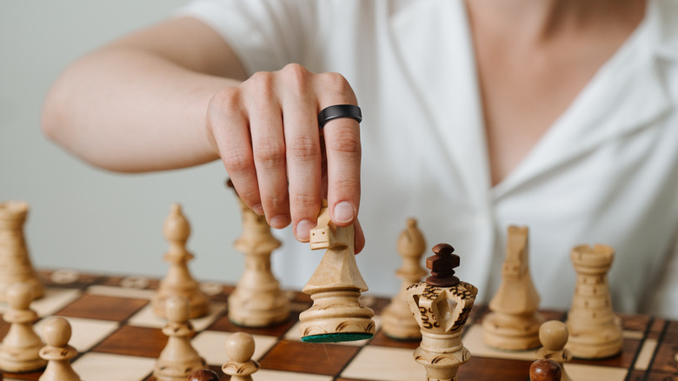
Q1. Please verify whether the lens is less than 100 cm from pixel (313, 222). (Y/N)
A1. Y.

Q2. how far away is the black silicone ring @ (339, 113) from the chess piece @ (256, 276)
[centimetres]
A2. 17.8 cm.

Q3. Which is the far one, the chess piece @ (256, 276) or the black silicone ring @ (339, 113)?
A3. The chess piece.

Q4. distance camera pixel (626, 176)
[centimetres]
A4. 88.6 cm.

